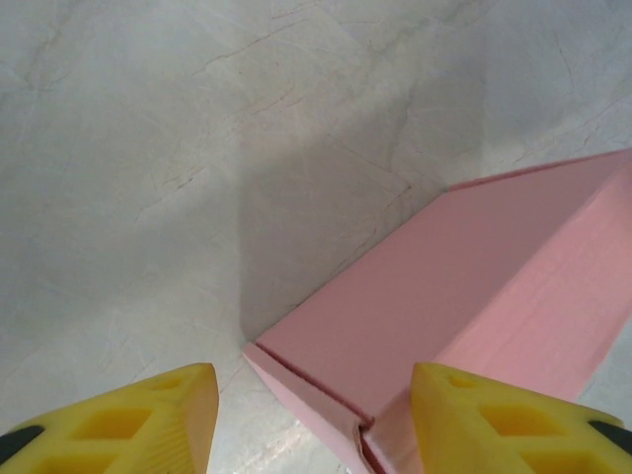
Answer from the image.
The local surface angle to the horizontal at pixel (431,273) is 86°.
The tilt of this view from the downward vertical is 24°.
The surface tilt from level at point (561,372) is 5°.
